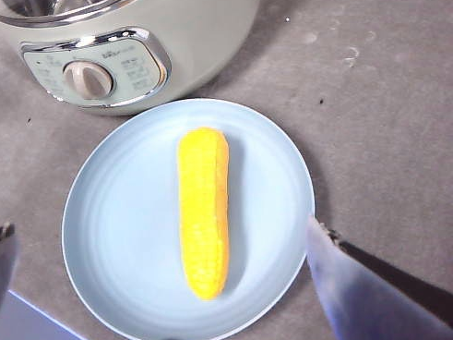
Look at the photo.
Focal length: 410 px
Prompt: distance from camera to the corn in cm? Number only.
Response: 32.0

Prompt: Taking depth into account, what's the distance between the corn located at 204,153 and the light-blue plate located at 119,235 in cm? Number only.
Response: 10.2

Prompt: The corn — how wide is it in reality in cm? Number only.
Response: 3.4

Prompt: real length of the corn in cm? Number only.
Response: 12.8

